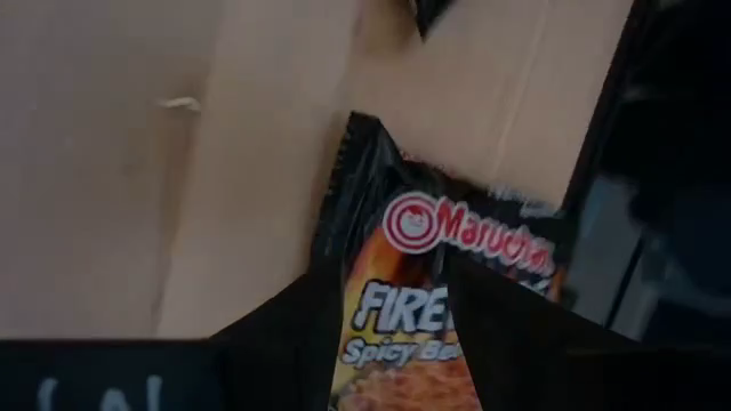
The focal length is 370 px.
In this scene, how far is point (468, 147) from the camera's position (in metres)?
0.189

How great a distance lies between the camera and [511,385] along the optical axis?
0.071 m

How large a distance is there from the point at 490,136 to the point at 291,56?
109 millimetres

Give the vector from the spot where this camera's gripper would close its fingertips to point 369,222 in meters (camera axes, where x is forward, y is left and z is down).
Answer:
(0.039, 0.010, -0.014)

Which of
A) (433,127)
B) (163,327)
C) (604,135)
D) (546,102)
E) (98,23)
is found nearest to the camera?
(98,23)

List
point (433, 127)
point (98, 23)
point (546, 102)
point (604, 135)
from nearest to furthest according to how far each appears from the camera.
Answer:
point (98, 23) < point (433, 127) < point (546, 102) < point (604, 135)

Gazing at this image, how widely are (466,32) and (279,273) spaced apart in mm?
139

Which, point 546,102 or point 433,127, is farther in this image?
point 546,102

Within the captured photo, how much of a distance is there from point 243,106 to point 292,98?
0.019 m

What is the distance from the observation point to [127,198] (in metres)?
0.128

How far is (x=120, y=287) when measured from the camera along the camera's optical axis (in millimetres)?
135

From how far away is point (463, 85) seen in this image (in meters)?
0.177

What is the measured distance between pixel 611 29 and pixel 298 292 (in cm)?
23.8

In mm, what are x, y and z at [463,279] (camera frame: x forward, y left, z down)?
(92, -24, 17)

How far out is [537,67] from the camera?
195 millimetres

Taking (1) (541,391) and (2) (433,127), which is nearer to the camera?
(1) (541,391)

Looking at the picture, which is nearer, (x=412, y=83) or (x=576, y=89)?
(x=412, y=83)

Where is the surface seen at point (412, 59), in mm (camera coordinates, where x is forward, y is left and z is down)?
(162, -20, -66)

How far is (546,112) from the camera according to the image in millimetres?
207

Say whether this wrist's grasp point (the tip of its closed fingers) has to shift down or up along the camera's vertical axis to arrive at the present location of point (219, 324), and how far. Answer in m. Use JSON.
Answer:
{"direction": "down", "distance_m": 0.030}

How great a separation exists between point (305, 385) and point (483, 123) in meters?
0.162

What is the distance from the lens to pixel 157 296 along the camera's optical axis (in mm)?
142

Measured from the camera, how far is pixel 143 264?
0.136 m

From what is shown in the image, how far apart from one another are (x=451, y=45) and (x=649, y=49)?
14.8 centimetres

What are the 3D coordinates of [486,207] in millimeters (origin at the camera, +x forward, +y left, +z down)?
(172, -55, -1)

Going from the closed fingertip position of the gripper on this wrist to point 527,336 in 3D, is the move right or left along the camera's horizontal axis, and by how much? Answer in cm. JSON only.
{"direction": "right", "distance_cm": 1.8}

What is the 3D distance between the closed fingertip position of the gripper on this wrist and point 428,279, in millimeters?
59
